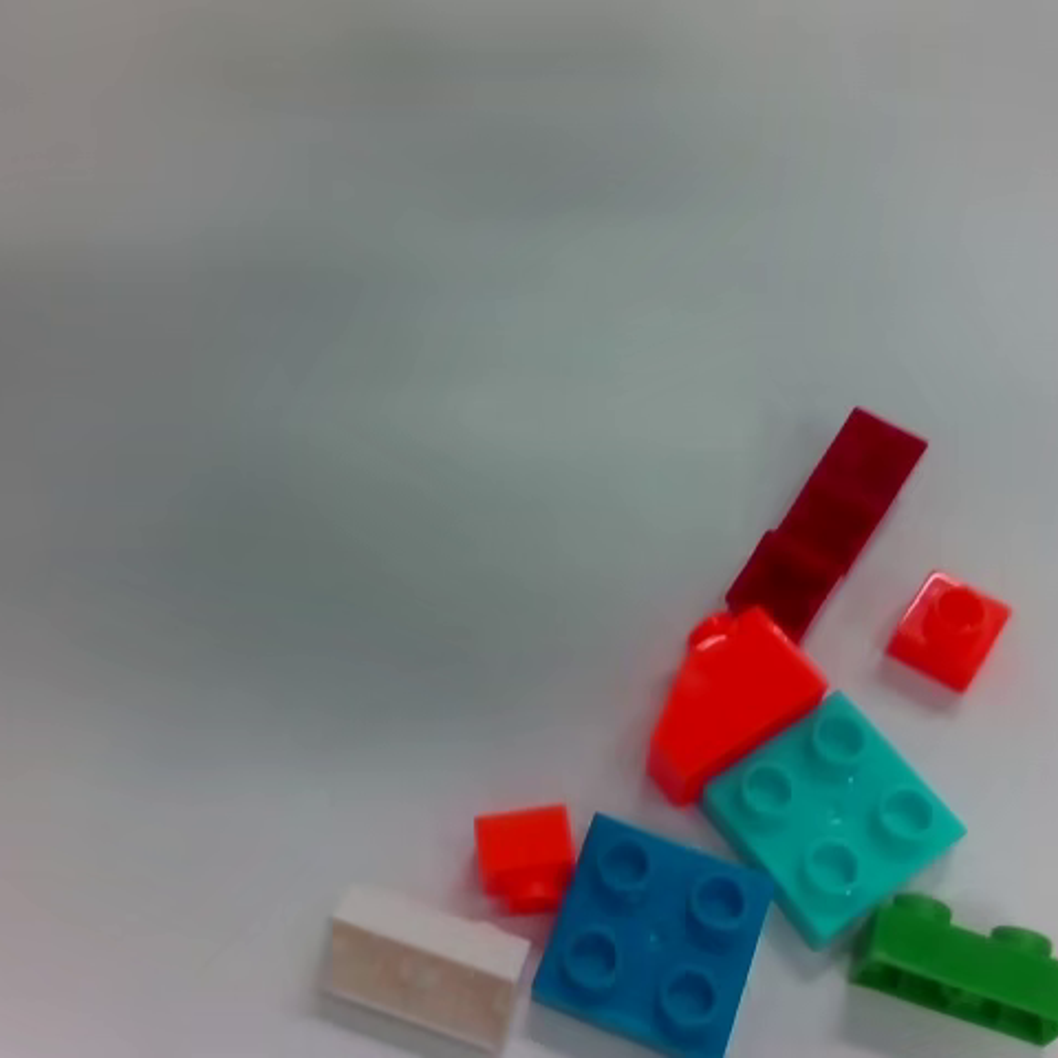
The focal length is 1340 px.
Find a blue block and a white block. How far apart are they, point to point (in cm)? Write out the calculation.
Blue block: pixel (651, 955), depth ~ 21.2 cm
White block: pixel (419, 970), depth ~ 20.9 cm
Difference in the image plane ~ 3.6 cm
Depth difference = 21.2 - 20.9 = 0.3 cm
Straight-line distance = sqrt(difference in the image plane**2 + depth difference**2) = sqrt(3.6**2 + 0.3**2) = 3.6 cm
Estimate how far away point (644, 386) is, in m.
0.276
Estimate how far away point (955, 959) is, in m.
0.207
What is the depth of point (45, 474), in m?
0.273
